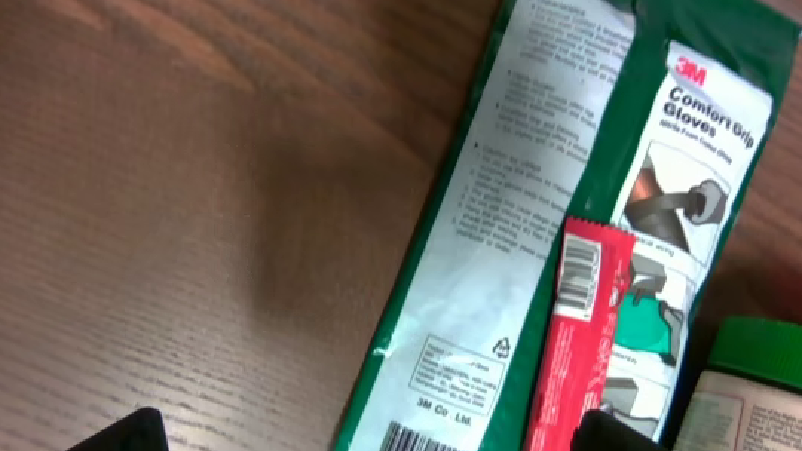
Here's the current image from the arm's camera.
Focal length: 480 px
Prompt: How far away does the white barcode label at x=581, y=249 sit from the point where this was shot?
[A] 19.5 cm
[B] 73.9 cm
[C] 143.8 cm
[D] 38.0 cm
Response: A

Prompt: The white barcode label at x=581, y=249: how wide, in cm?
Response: 1.5 cm.

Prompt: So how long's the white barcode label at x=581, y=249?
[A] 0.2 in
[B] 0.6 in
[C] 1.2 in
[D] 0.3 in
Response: C

